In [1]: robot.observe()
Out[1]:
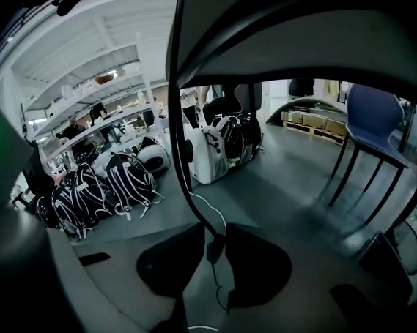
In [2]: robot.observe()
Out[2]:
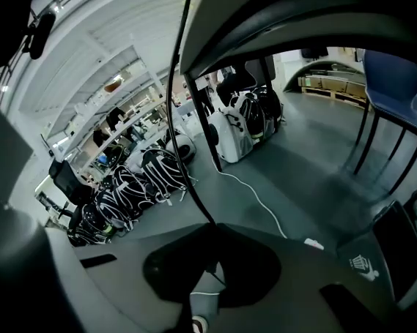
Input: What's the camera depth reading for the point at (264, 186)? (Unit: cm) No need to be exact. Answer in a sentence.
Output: From the lens, the point at (264, 186) is about 64 cm away.
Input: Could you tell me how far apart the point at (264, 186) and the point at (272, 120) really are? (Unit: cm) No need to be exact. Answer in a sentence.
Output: The straight-line distance between the point at (264, 186) and the point at (272, 120) is 58 cm.
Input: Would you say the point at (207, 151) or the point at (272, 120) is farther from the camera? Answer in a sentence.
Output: Between the point at (207, 151) and the point at (272, 120), the one lying at greater depth is the point at (207, 151).
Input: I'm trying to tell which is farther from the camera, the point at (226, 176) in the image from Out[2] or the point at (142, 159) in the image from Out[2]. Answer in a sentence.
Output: Of the two, the point at (226, 176) in the image from Out[2] and the point at (142, 159) in the image from Out[2], the farther is the point at (142, 159) in the image from Out[2].
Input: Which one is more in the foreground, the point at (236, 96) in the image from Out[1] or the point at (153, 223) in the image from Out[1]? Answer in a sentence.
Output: Between the point at (236, 96) in the image from Out[1] and the point at (153, 223) in the image from Out[1], the one that comes first in depth is the point at (153, 223) in the image from Out[1].
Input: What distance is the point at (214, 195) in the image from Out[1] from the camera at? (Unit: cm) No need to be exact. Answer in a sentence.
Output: The point at (214, 195) in the image from Out[1] appears at a camera distance of 75 cm.
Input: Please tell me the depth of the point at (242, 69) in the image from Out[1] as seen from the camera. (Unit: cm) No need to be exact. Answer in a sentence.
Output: The camera is separated from the point at (242, 69) in the image from Out[1] by 43 cm.
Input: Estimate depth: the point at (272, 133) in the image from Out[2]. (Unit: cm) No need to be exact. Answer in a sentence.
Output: The camera is separated from the point at (272, 133) in the image from Out[2] by 91 cm.
